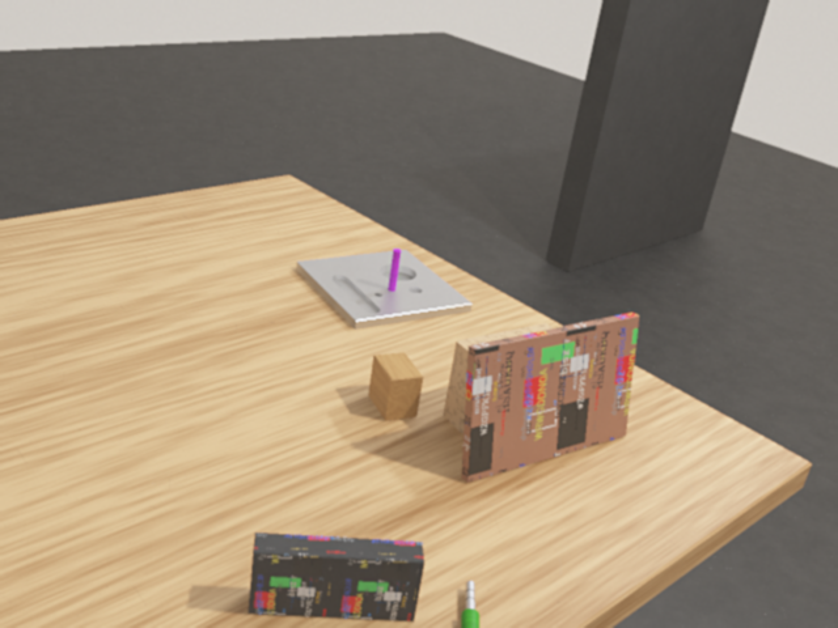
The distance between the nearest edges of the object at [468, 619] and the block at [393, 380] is 20.7cm.
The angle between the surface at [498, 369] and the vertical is 11°.
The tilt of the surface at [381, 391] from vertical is 0°.
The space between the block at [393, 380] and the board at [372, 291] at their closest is 12.1cm.
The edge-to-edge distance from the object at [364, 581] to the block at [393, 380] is 21.4cm.
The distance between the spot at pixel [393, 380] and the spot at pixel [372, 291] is 23.8cm.
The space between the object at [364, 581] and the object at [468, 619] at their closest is 3.1cm.
